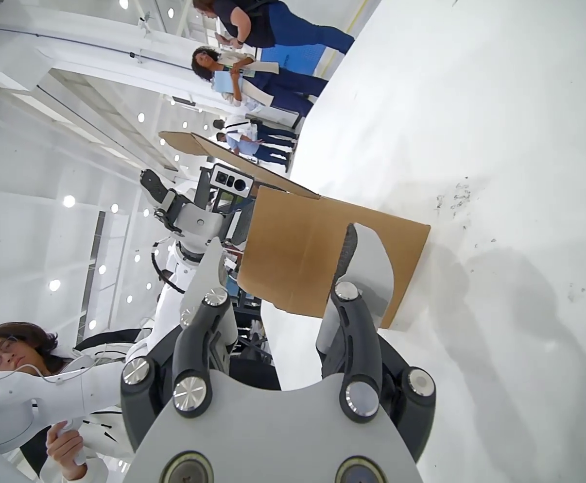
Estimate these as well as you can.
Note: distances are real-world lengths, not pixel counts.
Euclidean distance point x=379, y=5 to point x=514, y=340: 0.42 meters
distance from point x=148, y=402 to point x=481, y=467: 0.14 meters
viewer distance to point x=514, y=340: 0.10 meters
line length point x=492, y=49 to point x=467, y=117: 0.04 meters
point x=492, y=49 z distance from camera: 0.13 meters
point x=467, y=117 camera depth: 0.14 meters
point x=481, y=467 depth from viewpoint: 0.10 meters
